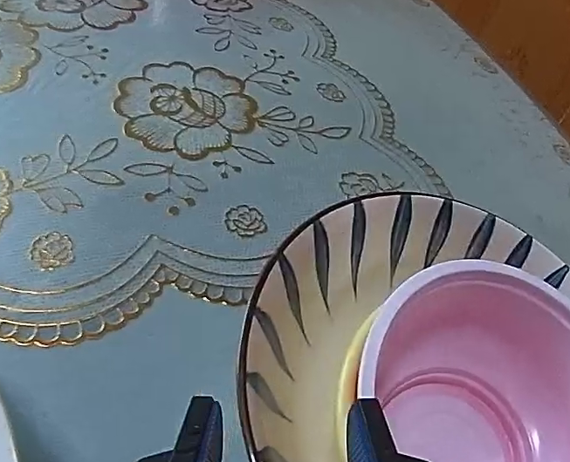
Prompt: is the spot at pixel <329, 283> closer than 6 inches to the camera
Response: no

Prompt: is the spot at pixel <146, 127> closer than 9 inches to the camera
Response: no

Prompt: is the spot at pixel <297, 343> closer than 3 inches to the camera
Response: no

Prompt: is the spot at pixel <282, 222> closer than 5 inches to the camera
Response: no

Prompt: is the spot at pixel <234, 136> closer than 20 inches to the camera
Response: yes

